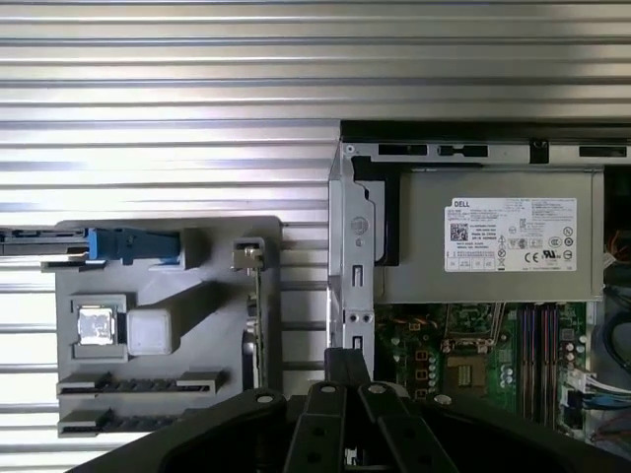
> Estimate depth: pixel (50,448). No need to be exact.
38 cm
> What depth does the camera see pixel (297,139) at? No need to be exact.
38 cm
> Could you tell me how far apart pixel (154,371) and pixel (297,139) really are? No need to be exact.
26 cm
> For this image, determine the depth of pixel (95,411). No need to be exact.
37 cm
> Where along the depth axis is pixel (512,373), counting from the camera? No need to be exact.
37 cm
